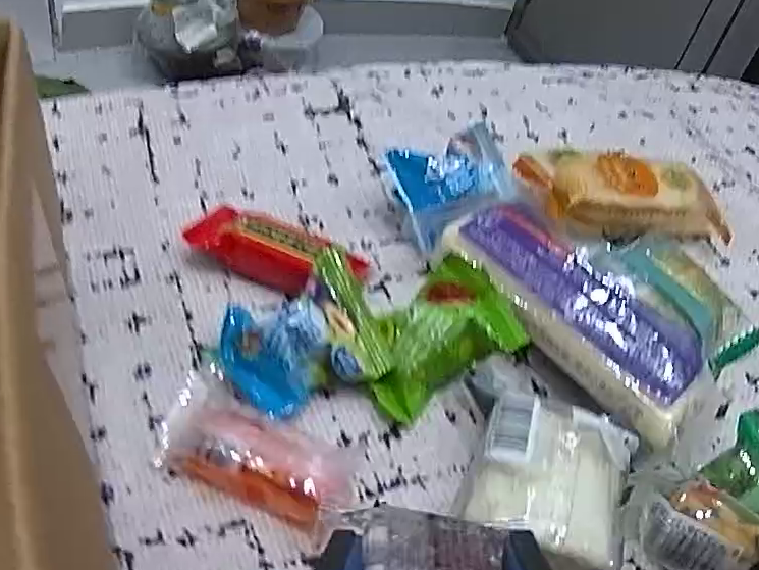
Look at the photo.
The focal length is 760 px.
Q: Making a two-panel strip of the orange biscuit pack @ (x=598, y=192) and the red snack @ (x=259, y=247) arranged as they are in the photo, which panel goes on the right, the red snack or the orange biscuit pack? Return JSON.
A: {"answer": "the orange biscuit pack"}
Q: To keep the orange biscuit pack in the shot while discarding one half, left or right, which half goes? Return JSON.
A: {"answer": "left"}
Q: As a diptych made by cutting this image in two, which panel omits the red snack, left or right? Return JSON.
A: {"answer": "right"}
